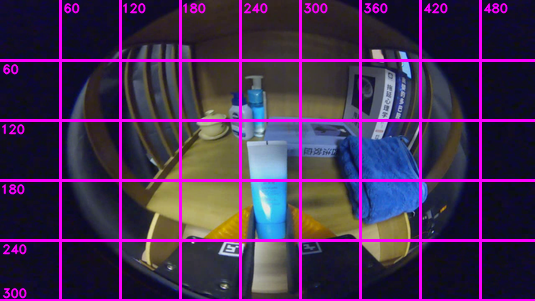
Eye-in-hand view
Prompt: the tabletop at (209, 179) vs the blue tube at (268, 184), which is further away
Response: tabletop

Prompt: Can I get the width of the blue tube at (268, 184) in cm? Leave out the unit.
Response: 3.2

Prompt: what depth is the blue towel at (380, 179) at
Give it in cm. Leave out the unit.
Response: 14.6

